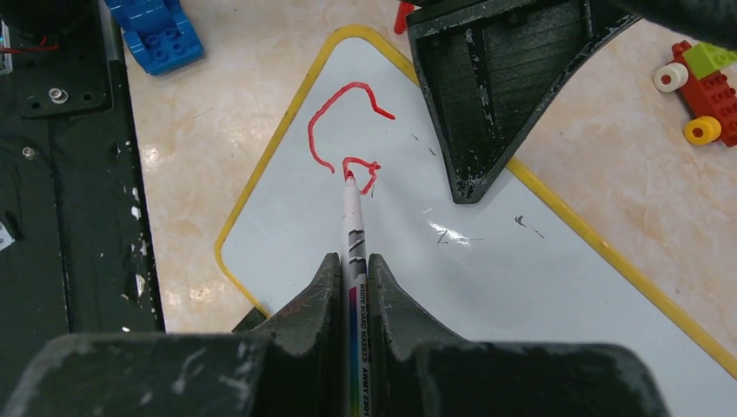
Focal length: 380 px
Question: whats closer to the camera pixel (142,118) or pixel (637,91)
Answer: pixel (142,118)

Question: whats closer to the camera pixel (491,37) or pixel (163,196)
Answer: pixel (491,37)

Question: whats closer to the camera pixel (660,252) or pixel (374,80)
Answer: pixel (374,80)

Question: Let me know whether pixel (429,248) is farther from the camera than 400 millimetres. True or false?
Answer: false

